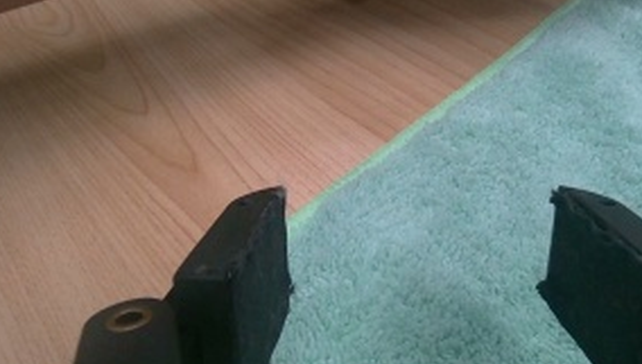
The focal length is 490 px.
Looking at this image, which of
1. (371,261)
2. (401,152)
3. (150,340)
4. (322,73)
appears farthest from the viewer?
(322,73)

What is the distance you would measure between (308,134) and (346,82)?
1.21 inches

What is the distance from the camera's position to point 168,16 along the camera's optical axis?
0.241 meters

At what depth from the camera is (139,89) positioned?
210 millimetres

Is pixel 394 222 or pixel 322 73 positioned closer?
pixel 394 222

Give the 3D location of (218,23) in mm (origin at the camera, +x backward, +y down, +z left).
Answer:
(-233, -72, 46)

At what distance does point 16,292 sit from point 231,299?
11.7cm

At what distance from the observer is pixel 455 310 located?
0.429ft

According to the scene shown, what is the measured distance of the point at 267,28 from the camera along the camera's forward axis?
0.226 meters

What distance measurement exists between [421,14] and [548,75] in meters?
0.065

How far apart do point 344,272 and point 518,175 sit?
0.066 m

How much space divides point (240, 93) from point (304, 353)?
0.110 metres

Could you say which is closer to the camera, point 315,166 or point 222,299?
point 222,299

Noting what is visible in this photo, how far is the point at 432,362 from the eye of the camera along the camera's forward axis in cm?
12.3

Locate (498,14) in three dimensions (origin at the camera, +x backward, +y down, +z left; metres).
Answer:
(-0.212, -0.074, -0.079)

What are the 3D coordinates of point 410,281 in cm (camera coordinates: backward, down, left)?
(-13.8, 2.9, -2.6)

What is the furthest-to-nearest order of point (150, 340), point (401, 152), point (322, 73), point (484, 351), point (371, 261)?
1. point (322, 73)
2. point (401, 152)
3. point (371, 261)
4. point (484, 351)
5. point (150, 340)

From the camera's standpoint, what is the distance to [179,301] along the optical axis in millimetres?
69

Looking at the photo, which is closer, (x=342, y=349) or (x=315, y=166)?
(x=342, y=349)

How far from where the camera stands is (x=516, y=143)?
0.165m

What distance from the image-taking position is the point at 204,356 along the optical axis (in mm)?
70

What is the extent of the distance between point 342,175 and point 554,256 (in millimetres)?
86

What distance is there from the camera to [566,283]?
8.6cm
